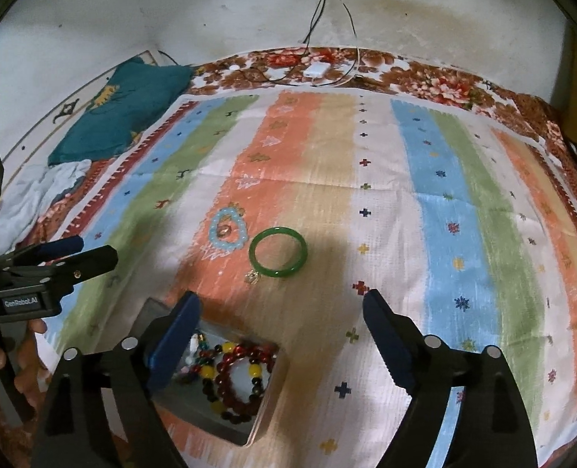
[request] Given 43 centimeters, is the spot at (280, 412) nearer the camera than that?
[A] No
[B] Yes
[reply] [B]
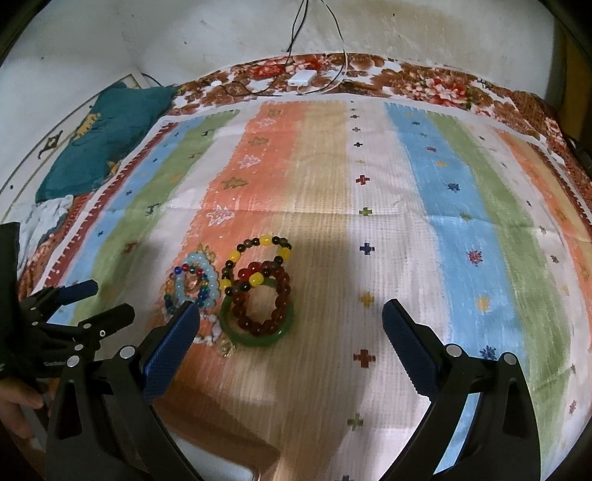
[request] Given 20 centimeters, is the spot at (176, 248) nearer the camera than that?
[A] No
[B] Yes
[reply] [A]
